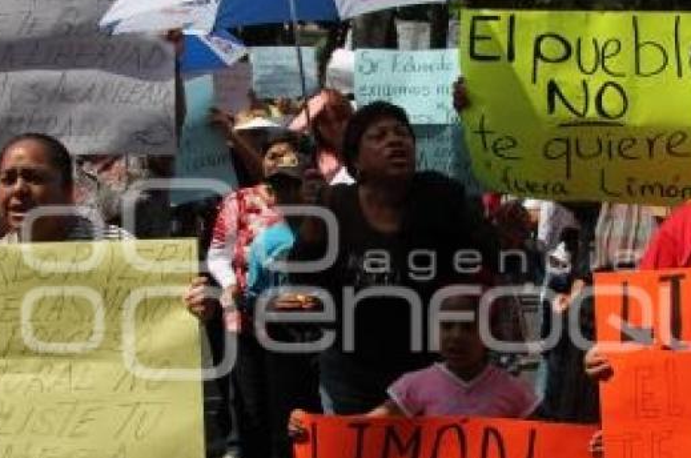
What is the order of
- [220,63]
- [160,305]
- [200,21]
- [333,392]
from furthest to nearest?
[220,63], [200,21], [333,392], [160,305]

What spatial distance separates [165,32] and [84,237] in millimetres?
1746

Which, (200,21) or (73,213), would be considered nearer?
(73,213)

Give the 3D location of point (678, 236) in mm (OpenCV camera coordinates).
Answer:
(906, 20, 3911)

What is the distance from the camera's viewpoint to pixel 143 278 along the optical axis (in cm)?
377

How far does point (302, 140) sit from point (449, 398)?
229cm

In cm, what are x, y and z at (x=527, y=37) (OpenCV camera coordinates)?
(65, -68, 514)

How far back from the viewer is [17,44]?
5293 millimetres

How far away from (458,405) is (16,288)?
1.23 m

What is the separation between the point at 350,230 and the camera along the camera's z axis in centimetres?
443

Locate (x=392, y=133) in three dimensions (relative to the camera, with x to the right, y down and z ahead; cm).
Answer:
(14, -29, 439)

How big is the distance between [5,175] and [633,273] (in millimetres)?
1687

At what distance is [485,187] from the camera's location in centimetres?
541

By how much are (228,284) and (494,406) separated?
2499 mm

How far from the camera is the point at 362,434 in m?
3.87

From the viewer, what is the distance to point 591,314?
15.8ft

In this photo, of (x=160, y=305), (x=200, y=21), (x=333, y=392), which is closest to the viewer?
(x=160, y=305)

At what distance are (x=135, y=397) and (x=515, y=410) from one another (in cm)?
104

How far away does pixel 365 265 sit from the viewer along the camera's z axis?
4.37 metres

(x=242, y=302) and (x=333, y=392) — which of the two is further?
(x=242, y=302)

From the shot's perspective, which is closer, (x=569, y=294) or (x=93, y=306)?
(x=93, y=306)

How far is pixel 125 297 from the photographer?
149 inches

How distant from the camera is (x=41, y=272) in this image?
150 inches
